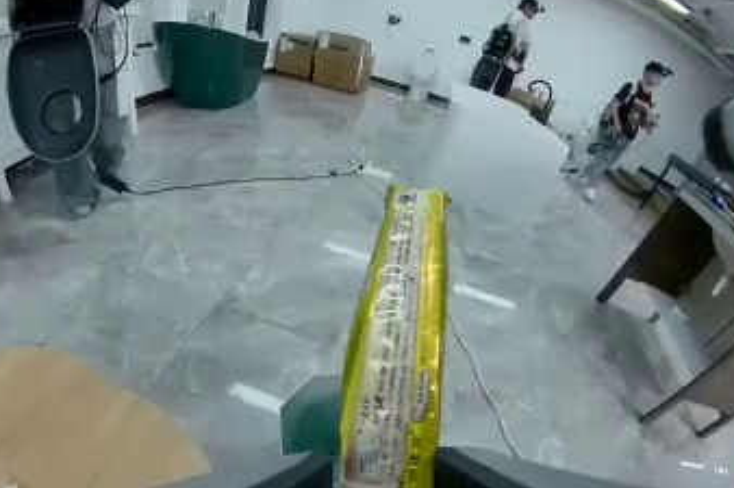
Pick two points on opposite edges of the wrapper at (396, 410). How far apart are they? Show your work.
True size ≈ 3.5 cm
Edges: (341, 409), (440, 411)
Size in pixels = √((440 − 341)² + (411 − 409)²) = 99 px
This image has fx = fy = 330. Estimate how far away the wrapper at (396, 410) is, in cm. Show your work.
Distance = focal length × true size / size in pixels = 330 × 3.5 / 99 = 11.7 cm
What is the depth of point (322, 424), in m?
0.70
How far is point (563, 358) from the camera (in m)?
1.23
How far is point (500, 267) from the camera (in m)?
1.60
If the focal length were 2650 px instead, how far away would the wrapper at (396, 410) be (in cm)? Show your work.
Distance = focal length × true size / size in pixels = 2650 × 3.5 / 99 = 93.7 cm
